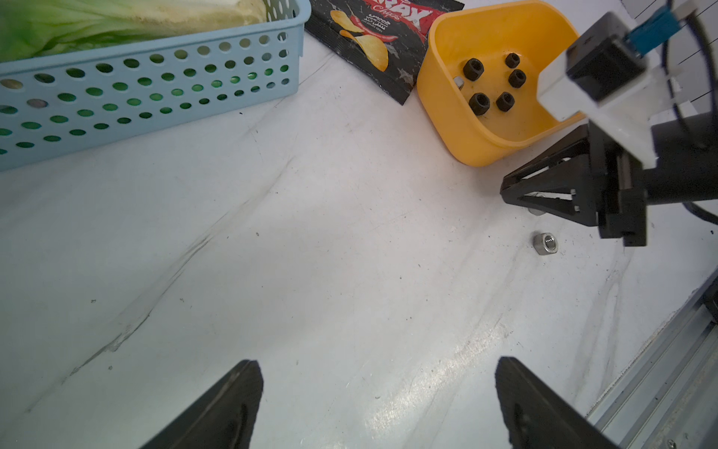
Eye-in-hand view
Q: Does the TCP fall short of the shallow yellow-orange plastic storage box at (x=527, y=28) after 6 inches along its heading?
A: Yes
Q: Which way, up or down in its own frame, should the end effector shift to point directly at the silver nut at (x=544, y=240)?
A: down
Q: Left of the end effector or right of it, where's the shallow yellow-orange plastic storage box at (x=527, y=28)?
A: right
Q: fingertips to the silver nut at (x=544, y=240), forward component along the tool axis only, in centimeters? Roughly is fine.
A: 20
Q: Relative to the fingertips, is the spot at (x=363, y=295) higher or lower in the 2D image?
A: Higher
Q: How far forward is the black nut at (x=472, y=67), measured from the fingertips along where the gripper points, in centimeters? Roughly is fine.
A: 32
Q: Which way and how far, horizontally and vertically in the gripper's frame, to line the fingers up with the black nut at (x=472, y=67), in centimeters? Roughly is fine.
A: right by 14 / up by 11
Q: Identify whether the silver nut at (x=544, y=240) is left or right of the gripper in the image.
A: right
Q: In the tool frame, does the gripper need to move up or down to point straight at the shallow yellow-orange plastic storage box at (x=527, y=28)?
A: up
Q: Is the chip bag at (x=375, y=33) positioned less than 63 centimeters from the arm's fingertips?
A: Yes
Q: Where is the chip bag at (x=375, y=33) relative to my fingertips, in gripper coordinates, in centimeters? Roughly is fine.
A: right by 1 / up by 14 / forward by 31
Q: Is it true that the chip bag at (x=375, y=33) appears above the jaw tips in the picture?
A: Yes
